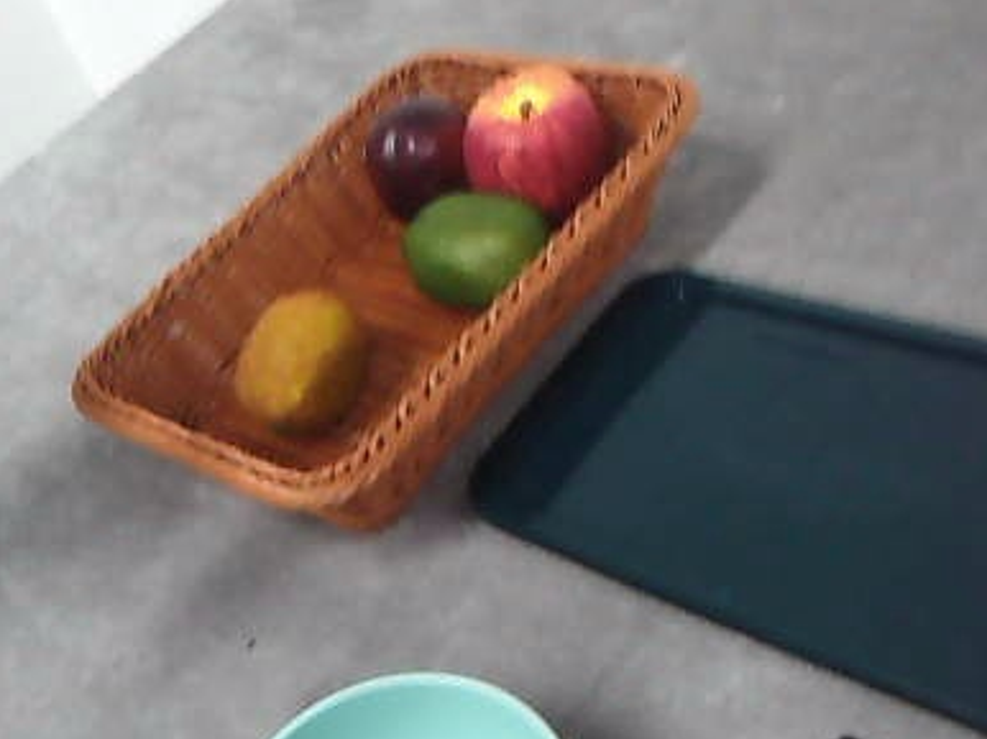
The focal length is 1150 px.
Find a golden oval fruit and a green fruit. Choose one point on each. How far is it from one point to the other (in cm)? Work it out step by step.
Golden oval fruit: at (303, 354), depth ≈ 51.3 cm
Green fruit: at (474, 249), depth ≈ 52.4 cm
Difference across the image ≈ 9.1 cm
Depth difference = 52.4 − 51.3 = 1.1 cm
Total distance = √(difference across the image² + depth difference²) = √(9.1² + 1.1²) = 9.2 cm
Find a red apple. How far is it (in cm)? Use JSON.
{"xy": [533, 134], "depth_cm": 53.5}
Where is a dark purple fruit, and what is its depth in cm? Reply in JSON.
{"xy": [418, 149], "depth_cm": 57.9}
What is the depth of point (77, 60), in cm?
153.5
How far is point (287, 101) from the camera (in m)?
0.789
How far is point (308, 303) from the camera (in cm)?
53.1
